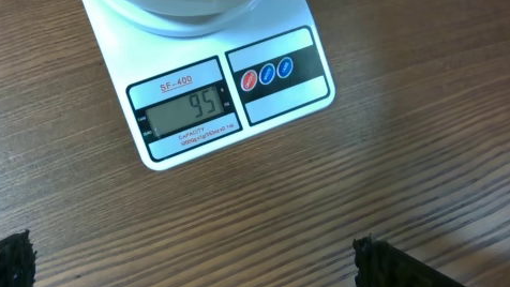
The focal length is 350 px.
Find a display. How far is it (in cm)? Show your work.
Position in the image: (196, 106)
Edge pixels: (150, 124), (219, 98)
Apparent size = sqrt((219 - 150)^2 + (124 - 98)^2) = 74 px
True size: about 5.1 cm
Distance from the camera = focal length * true size / apparent size = 350 * 5.1 / 74 = 24.1 cm
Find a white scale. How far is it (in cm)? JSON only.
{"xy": [220, 76], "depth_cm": 24.3}
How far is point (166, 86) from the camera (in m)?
0.236
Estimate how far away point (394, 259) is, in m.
0.083
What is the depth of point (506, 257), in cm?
28.8
